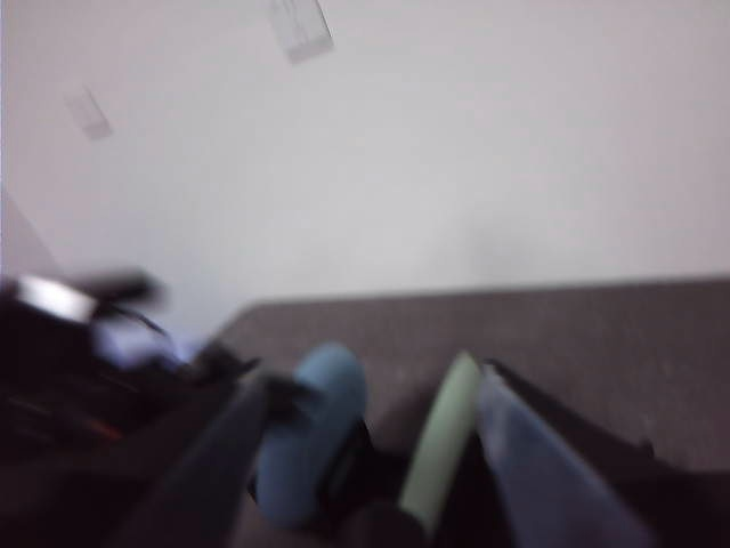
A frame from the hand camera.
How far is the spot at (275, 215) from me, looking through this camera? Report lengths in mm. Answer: 970 millimeters
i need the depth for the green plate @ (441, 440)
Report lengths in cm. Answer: 9.0 centimeters
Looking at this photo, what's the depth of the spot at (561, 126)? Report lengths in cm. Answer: 69.2 centimeters
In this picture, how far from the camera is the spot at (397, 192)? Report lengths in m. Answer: 0.847 meters
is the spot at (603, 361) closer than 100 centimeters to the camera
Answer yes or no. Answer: yes
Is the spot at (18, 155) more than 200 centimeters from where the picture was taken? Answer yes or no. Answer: no
